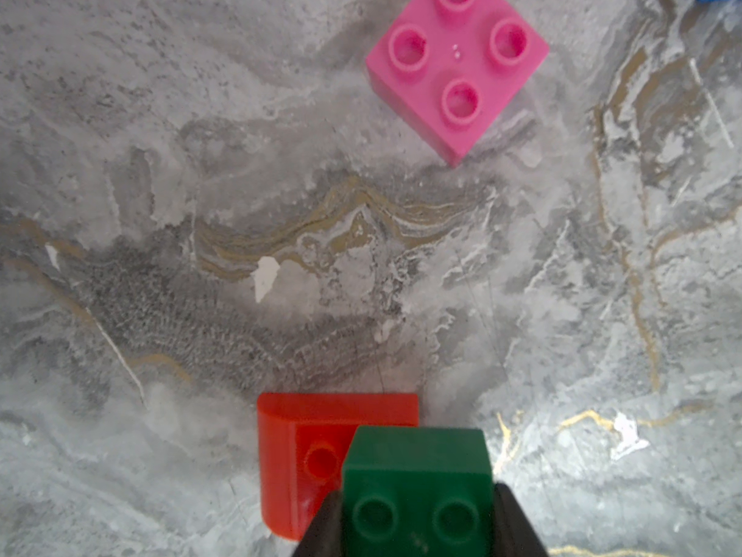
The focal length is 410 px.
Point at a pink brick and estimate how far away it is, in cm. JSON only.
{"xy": [457, 53], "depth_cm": 9.5}
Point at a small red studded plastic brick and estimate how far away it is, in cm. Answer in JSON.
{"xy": [307, 424], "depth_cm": 10.7}
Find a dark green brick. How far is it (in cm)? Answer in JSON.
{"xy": [416, 475], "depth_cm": 8.2}
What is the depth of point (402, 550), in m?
0.082
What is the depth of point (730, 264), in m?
0.120
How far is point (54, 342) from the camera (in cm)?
12.1
